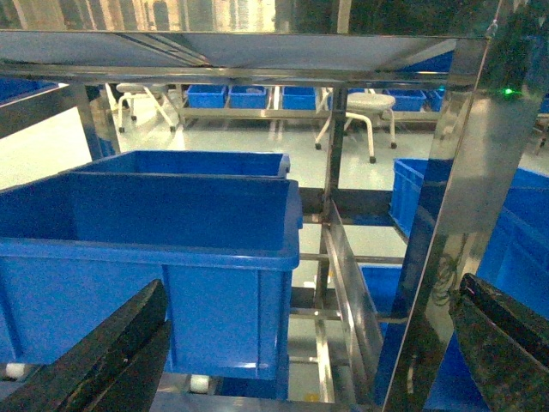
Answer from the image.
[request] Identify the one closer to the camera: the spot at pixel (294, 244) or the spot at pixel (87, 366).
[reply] the spot at pixel (87, 366)
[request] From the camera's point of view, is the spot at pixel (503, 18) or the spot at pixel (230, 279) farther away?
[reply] the spot at pixel (230, 279)
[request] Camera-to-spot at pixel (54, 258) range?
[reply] 364 mm
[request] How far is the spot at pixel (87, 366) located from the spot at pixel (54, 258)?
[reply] 360 mm
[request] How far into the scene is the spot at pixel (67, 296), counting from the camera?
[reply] 387 mm
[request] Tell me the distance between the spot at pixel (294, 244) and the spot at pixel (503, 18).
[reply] 257 mm
